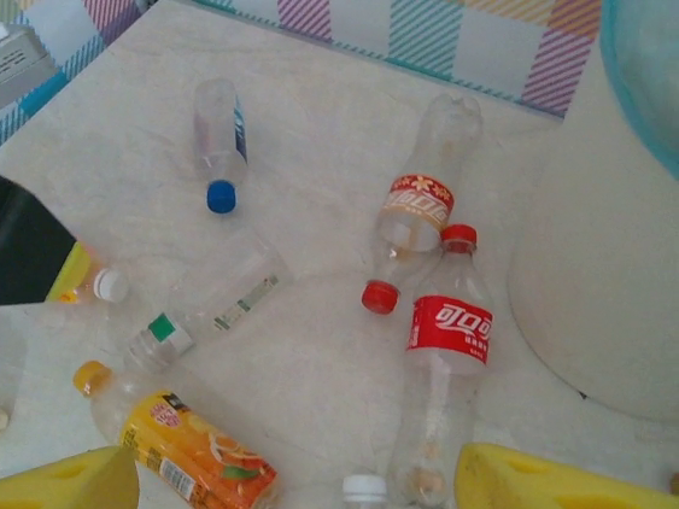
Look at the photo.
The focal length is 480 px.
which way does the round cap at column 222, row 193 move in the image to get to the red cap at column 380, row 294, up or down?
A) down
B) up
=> A)
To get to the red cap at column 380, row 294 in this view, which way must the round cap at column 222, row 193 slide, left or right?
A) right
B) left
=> A)
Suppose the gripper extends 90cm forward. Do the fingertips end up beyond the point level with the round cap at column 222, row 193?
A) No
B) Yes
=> B)
